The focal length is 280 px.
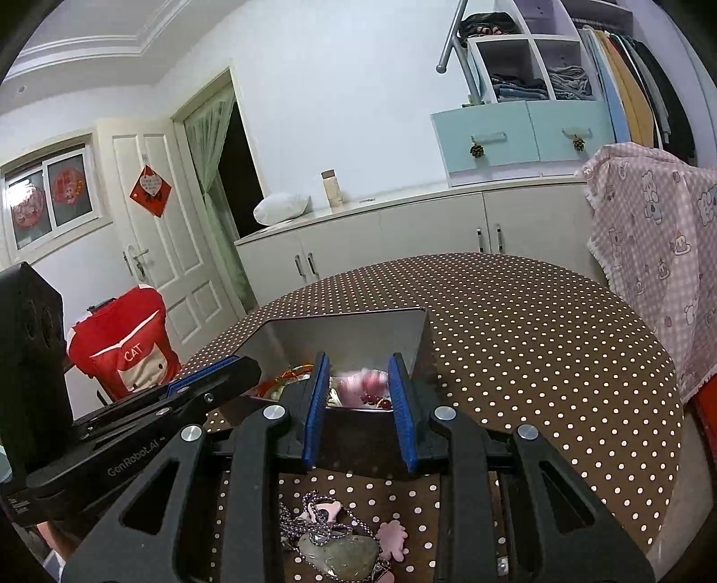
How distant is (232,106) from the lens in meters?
1.57

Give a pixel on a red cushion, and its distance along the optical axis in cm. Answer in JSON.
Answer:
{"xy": [130, 350], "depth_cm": 70.7}

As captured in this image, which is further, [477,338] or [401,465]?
[477,338]

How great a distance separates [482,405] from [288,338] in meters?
0.17

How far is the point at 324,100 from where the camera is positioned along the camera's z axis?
1.23m

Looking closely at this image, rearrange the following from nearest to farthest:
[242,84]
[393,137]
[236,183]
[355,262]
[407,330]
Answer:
[407,330] < [355,262] < [393,137] < [242,84] < [236,183]

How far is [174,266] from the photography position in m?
1.68

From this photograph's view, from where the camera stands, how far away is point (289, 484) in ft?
0.48

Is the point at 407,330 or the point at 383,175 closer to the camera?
the point at 407,330

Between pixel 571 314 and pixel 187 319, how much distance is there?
209.7 centimetres

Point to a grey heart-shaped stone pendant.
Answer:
[341, 556]

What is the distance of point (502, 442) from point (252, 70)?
2.02m

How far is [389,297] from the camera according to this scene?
1.212 feet

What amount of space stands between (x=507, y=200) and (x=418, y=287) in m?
0.65

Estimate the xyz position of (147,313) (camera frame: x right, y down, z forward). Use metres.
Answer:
(-0.769, 0.073, 0.800)

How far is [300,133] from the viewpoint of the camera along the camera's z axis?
1372mm

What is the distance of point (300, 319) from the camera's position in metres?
0.22

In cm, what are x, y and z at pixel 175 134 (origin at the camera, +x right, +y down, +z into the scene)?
(-151.2, -131.8, 165.7)

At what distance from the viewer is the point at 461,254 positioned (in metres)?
0.44
